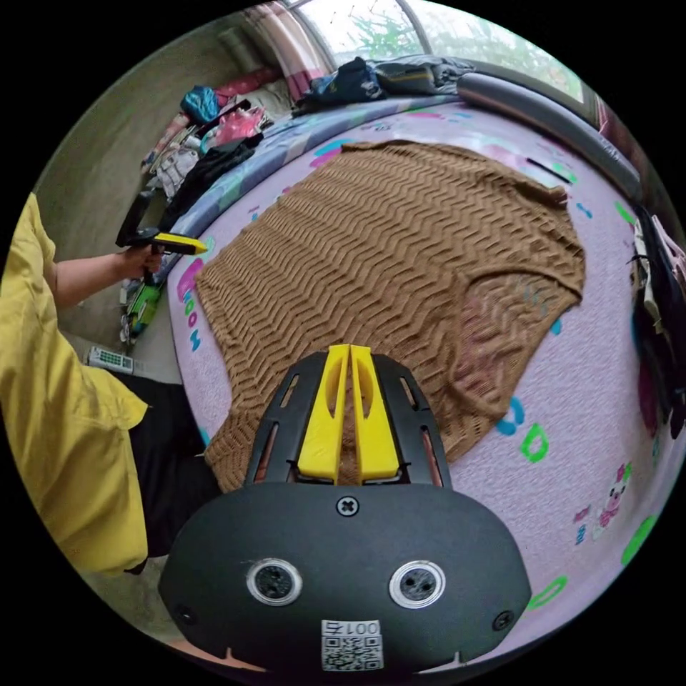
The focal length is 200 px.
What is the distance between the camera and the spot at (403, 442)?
Looks like 6.5 cm.
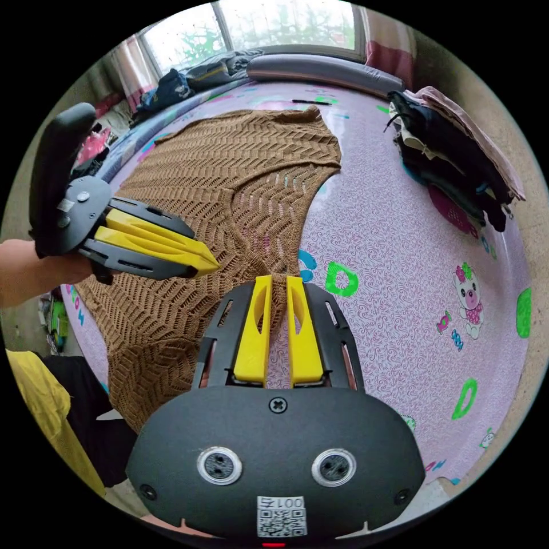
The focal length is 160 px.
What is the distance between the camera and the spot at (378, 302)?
Looks like 15.6 cm.
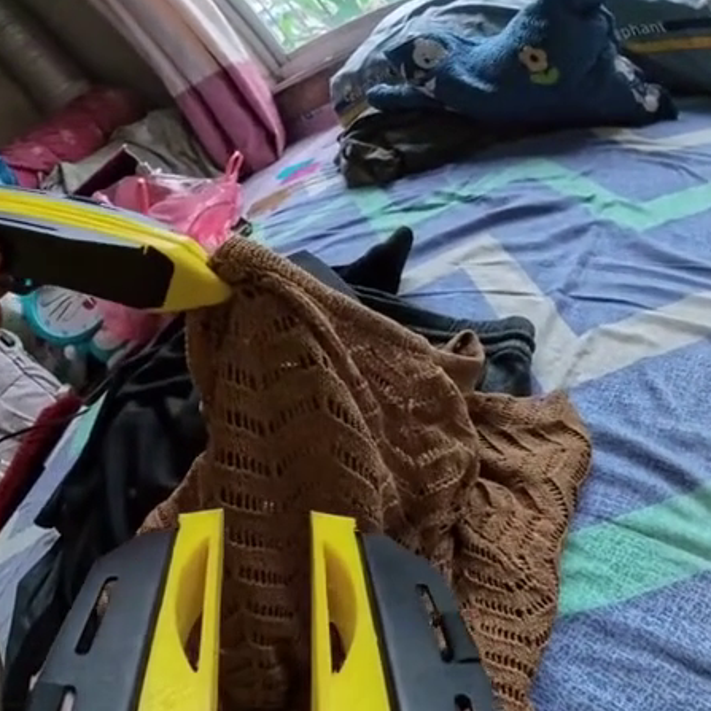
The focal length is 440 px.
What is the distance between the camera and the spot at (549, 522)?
Looks like 23.7 cm.
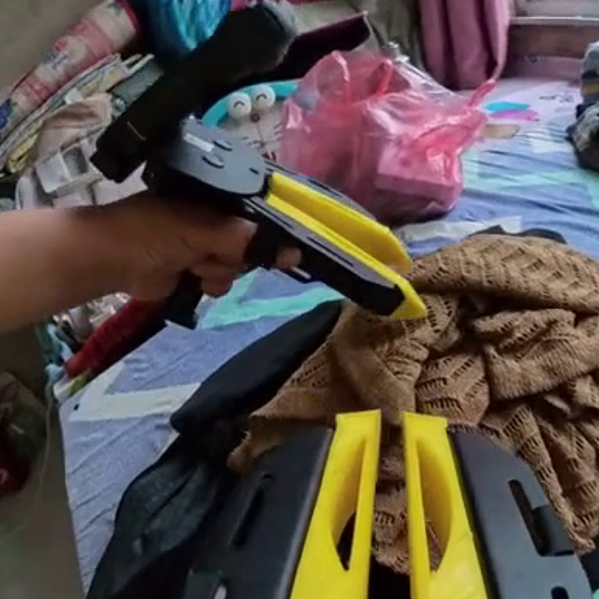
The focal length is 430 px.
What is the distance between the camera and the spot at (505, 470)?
Looks like 8.2 cm.
